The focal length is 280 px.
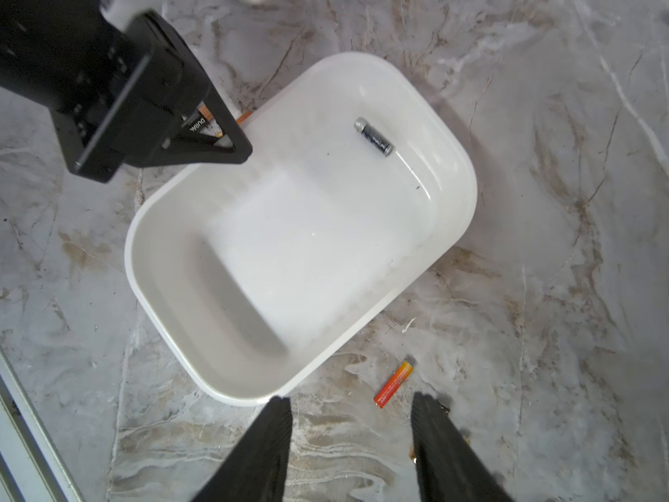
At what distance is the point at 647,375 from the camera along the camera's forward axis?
0.749ft

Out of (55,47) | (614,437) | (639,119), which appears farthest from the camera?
(639,119)

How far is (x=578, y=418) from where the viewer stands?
0.752 feet

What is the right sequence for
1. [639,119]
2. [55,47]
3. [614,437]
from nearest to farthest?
[55,47], [614,437], [639,119]

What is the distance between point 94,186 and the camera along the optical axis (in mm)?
301

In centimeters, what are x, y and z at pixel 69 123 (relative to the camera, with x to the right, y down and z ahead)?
(-12.1, -5.5, 13.7)

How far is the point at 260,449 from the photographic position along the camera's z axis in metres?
0.071

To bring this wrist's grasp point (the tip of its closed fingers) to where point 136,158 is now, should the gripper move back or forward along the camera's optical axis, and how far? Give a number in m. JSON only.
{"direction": "forward", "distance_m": 0.047}

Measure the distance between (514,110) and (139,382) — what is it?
1.424 feet

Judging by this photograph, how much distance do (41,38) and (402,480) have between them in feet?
1.082

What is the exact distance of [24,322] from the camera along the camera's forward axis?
28.8cm

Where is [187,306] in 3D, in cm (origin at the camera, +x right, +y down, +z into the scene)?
(-12.6, 4.4, 25.3)

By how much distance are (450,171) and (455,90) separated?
9.8 cm

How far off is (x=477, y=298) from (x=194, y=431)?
277 mm

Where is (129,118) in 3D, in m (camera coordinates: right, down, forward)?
(-0.089, -0.054, 0.129)

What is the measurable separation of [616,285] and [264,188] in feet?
1.113

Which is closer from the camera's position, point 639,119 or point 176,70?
point 176,70

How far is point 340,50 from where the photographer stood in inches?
11.67

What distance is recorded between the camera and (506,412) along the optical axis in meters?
0.236

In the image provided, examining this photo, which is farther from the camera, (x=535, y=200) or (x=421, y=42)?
(x=421, y=42)

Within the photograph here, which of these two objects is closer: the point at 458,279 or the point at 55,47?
the point at 55,47

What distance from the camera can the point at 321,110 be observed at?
10.78 inches

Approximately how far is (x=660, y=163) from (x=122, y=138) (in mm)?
428

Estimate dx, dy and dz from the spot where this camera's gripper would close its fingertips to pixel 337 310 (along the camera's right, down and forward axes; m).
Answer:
(-0.003, 0.000, 0.163)

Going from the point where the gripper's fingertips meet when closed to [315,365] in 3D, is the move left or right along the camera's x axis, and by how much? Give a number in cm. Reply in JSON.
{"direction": "left", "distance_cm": 2.0}

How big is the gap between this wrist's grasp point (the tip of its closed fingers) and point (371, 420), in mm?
176

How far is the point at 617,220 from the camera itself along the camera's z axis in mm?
247
